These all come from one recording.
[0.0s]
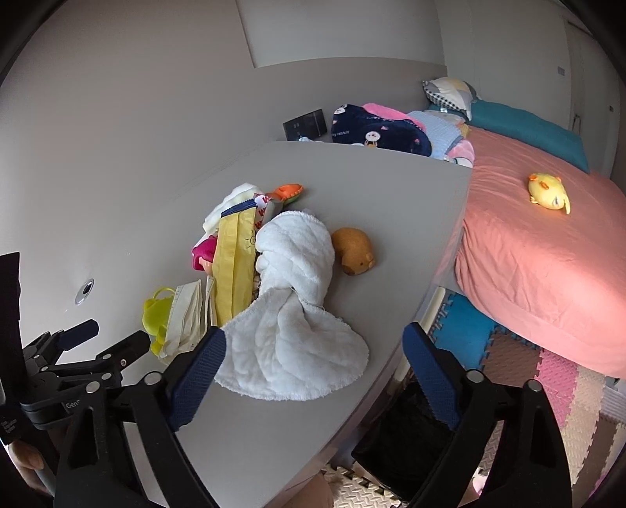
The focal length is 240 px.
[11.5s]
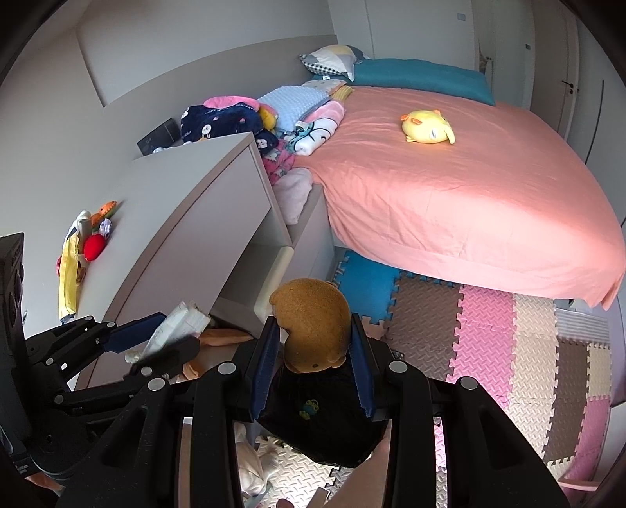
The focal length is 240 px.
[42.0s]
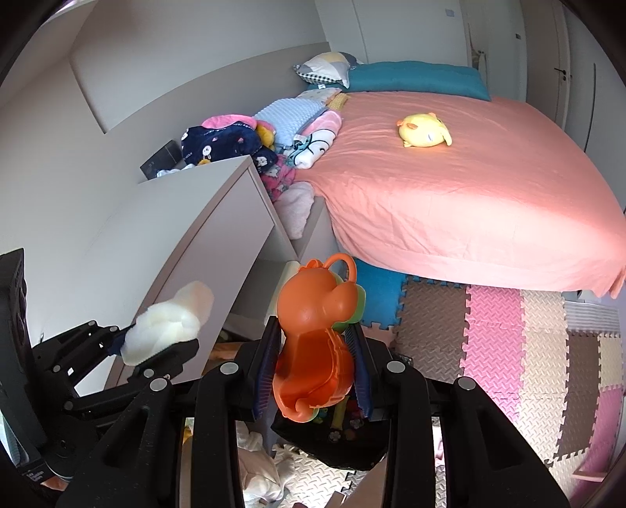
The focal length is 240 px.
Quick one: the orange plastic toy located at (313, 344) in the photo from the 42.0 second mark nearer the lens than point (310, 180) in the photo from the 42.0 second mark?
yes
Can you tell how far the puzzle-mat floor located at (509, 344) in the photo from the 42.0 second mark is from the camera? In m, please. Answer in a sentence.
The distance between the lens and the puzzle-mat floor located at (509, 344) in the photo from the 42.0 second mark is 0.662 meters.
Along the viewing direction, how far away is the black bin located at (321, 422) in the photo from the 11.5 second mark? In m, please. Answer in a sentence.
The black bin located at (321, 422) in the photo from the 11.5 second mark lies at roughly 0.665 meters from the camera.
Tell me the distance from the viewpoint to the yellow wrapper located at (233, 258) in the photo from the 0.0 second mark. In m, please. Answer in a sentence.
The estimated depth of the yellow wrapper located at (233, 258) in the photo from the 0.0 second mark from the camera is 0.205 meters.
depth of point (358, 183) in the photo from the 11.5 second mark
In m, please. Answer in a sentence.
The image puts point (358, 183) in the photo from the 11.5 second mark at a depth of 0.724 meters.
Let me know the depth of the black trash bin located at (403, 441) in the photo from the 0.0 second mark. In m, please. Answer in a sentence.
Along the camera's viewing axis, the black trash bin located at (403, 441) in the photo from the 0.0 second mark is 0.585 meters out.
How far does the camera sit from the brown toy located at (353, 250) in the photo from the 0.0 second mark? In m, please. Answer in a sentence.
The brown toy located at (353, 250) in the photo from the 0.0 second mark lies at roughly 0.204 meters from the camera.
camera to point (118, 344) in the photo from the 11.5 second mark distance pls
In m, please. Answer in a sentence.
Measured from the camera, point (118, 344) in the photo from the 11.5 second mark is 0.121 meters away.
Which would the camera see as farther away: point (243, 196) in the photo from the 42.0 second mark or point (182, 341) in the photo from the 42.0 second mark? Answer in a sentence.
Looking at point (243, 196) in the photo from the 42.0 second mark and point (182, 341) in the photo from the 42.0 second mark, the one further back is point (243, 196) in the photo from the 42.0 second mark.
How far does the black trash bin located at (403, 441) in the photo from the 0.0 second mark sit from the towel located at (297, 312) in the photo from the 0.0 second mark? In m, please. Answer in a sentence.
Measured in 3D, the distance from the towel located at (297, 312) in the photo from the 0.0 second mark to the black trash bin located at (403, 441) in the photo from the 0.0 second mark is 0.760 meters.
